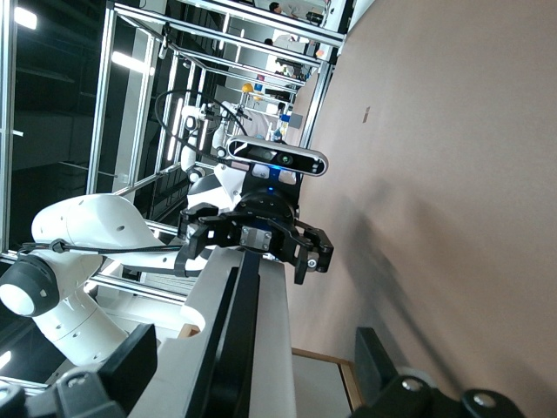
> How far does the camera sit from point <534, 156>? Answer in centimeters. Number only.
20.5
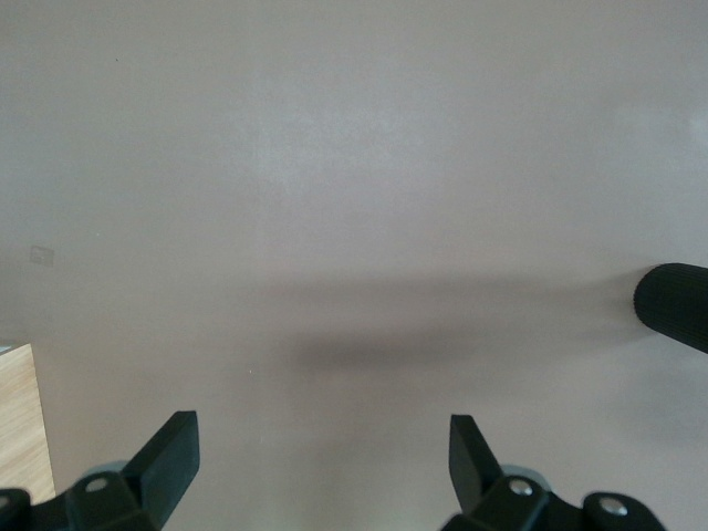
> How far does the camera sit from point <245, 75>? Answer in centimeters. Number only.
51.3
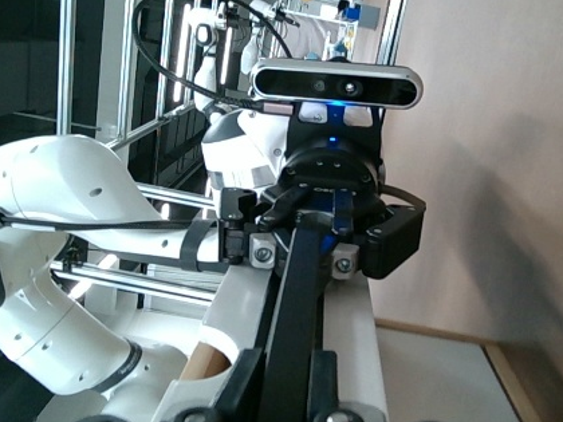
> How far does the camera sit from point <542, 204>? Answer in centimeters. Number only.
34.2
